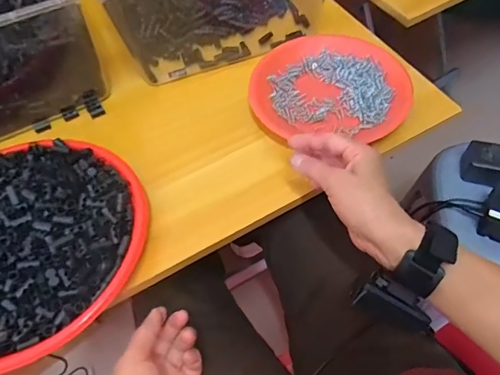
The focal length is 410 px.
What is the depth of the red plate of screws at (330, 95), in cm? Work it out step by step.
Opposite edges: (249, 84), (413, 92)
Real size ≈ 20.8 cm
Size in pixels = sqrt((413 - 249)^2 + (92 - 84)^2) = 164 px
Distance = focal length * real size / size in pixels = 410 * 20.8 / 164 = 52.0 cm
